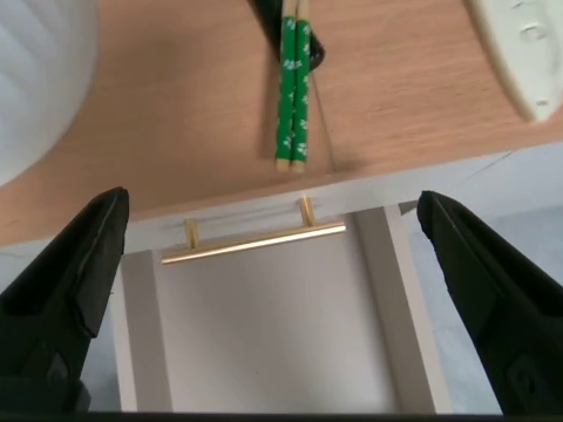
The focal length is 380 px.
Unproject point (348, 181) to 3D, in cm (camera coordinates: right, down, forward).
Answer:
(3.4, -1.5, 20.2)

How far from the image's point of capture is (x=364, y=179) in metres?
0.21

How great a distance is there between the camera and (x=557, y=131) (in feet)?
0.69

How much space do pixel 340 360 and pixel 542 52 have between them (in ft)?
1.52

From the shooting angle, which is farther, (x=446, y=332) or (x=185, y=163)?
(x=446, y=332)

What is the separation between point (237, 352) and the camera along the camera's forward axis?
1.841 feet

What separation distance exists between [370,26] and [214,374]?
50.0cm

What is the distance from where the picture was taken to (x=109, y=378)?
2.885 ft

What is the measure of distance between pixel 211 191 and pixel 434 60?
138 millimetres

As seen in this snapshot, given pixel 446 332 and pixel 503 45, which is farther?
pixel 446 332

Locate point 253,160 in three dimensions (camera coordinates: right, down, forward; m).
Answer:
(-0.015, -0.027, 0.201)

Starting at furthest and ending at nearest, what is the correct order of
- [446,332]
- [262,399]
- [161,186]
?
[446,332], [262,399], [161,186]

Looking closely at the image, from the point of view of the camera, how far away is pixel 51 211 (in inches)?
7.55

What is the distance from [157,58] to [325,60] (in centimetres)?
9.4

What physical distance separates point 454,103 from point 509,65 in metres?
0.03

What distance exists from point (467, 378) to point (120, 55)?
96.9cm

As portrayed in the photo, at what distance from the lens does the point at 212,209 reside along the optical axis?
0.20 meters

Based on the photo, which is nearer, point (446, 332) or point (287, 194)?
point (287, 194)

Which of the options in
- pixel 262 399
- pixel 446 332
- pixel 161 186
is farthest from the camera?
pixel 446 332

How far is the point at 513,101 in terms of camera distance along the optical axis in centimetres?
20.7

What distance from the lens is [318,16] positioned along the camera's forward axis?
221 millimetres

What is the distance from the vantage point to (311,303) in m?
0.58

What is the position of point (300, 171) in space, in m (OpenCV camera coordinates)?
(0.010, -0.020, 0.199)
